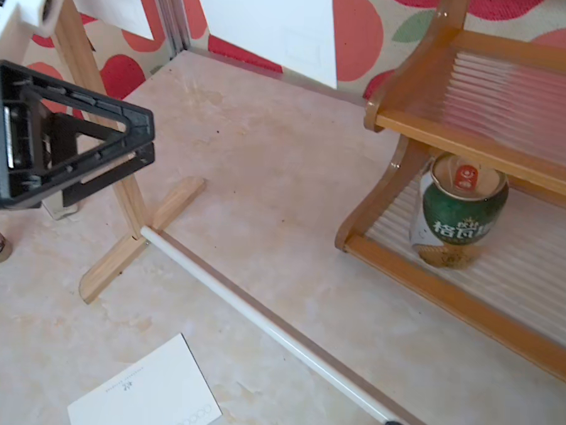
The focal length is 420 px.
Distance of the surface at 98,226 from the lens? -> approx. 566 millimeters
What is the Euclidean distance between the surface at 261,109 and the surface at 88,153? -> approx. 495 millimeters
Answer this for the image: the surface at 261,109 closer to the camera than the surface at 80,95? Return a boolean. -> false
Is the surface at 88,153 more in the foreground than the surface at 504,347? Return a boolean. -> true
